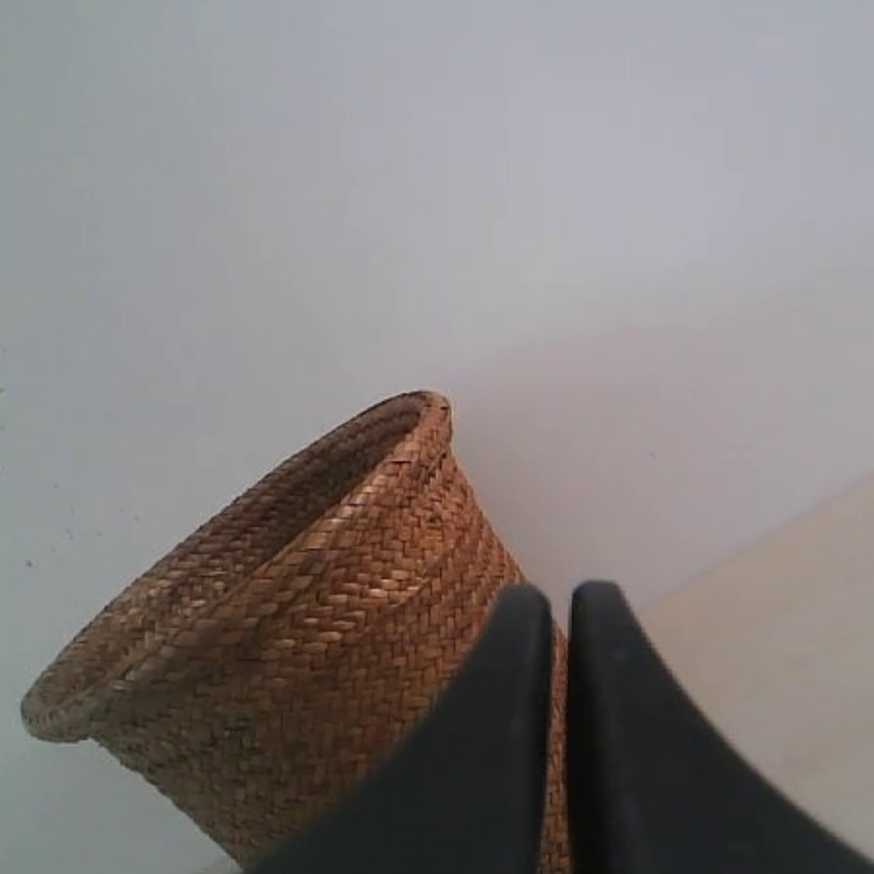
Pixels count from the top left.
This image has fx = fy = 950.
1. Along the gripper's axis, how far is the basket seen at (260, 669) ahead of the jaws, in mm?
252 mm
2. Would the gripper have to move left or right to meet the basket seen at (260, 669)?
Left
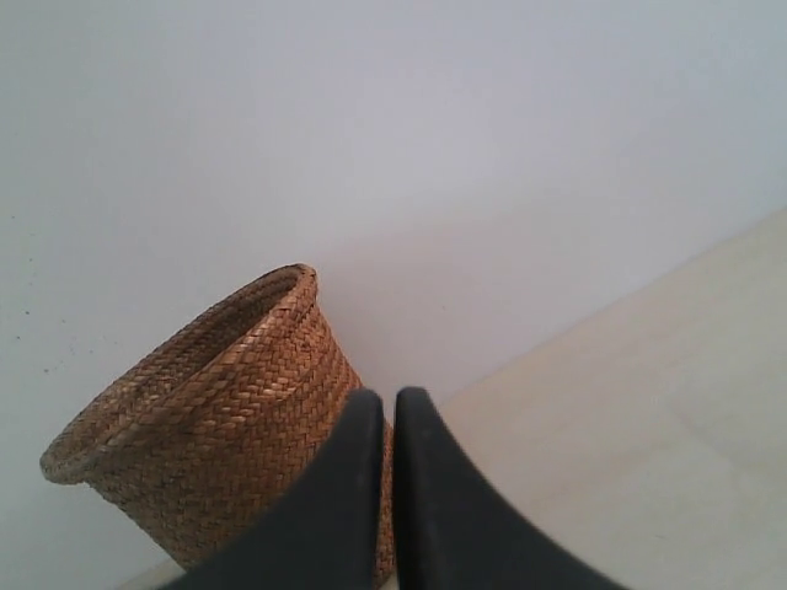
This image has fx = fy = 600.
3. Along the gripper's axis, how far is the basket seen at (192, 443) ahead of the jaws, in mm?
252 mm
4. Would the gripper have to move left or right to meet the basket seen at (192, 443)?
Left
